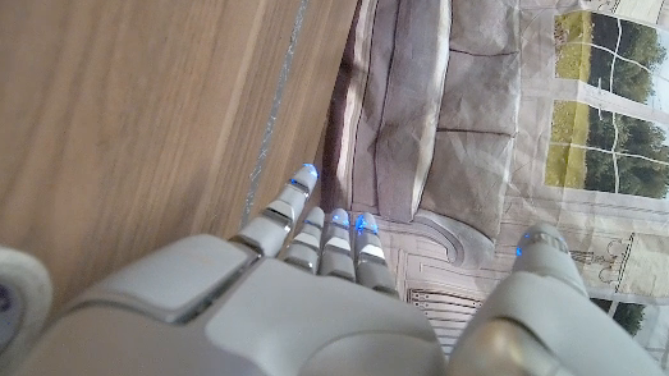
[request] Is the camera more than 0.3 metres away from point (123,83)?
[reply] No.
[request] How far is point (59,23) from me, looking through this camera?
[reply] 0.108 metres.
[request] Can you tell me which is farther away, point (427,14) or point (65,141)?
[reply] Point (427,14).
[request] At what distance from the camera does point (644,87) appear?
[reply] 0.519 metres.
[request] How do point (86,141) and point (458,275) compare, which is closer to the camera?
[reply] Point (86,141).
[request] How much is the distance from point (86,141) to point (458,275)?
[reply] 0.549 metres.
